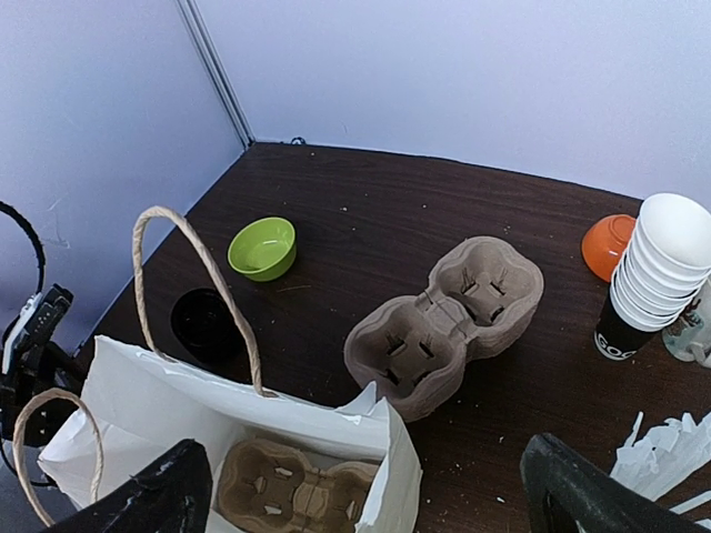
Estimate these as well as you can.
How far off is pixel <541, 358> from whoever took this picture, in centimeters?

41.1 centimeters

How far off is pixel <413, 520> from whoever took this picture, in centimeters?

30.1 centimeters

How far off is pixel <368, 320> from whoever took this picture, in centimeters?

37.7 centimeters

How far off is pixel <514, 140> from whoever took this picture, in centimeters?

59.1 centimeters

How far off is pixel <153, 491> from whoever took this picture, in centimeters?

6.4 centimeters

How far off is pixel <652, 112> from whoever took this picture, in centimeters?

41.7 centimeters

